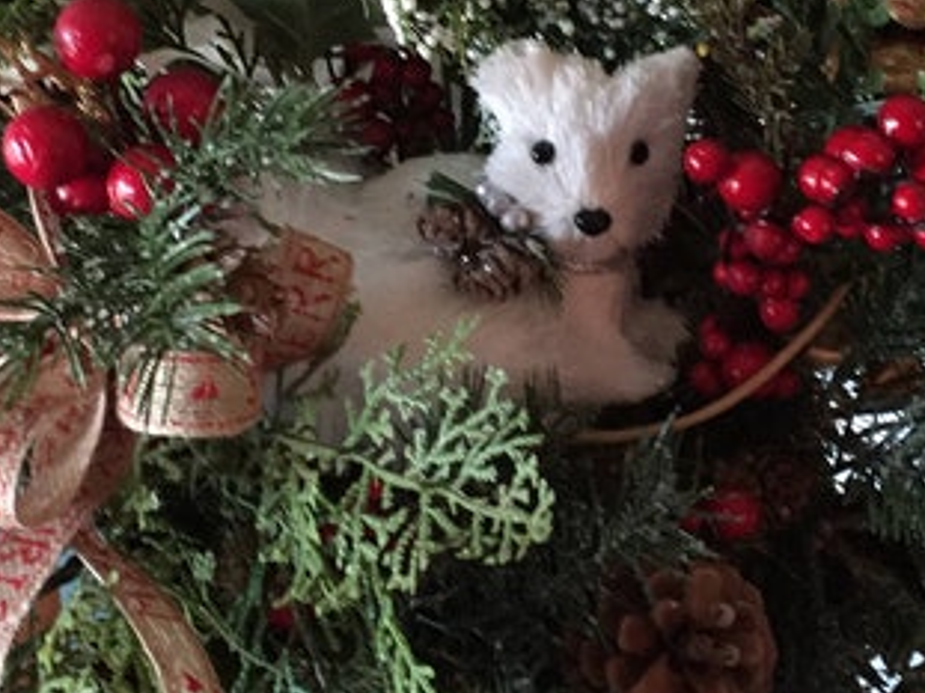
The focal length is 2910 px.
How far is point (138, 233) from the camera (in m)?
0.736
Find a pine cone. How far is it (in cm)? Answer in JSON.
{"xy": [679, 661], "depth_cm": 76.9}
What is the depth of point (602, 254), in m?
0.797
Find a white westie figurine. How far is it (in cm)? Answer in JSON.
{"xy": [548, 194], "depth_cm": 78.3}
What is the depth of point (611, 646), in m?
0.781
